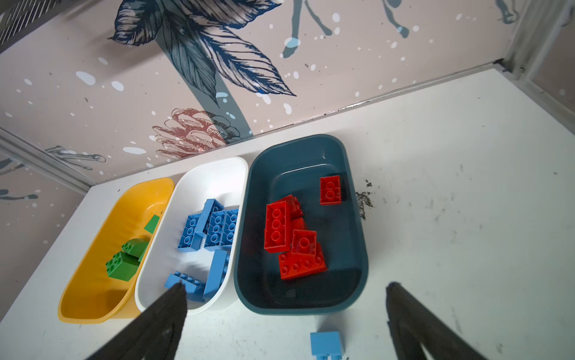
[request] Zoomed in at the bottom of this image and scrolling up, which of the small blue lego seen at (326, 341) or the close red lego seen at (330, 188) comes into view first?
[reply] the small blue lego
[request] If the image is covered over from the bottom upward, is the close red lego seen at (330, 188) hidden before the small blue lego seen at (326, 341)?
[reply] no
